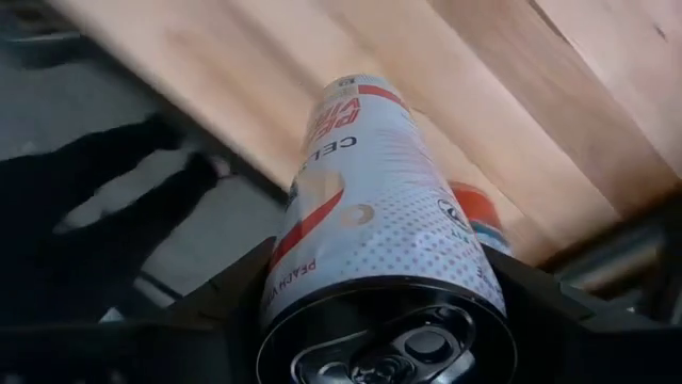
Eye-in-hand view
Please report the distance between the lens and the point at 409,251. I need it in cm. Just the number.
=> 6.7
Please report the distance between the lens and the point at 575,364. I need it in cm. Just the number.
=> 5.9
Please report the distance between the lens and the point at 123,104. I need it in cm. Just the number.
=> 28.8
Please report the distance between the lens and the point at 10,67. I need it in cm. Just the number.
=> 25.5
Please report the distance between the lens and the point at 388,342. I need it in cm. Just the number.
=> 6.8
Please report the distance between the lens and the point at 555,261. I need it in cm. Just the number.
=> 29.7
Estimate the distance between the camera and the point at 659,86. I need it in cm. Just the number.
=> 22.3
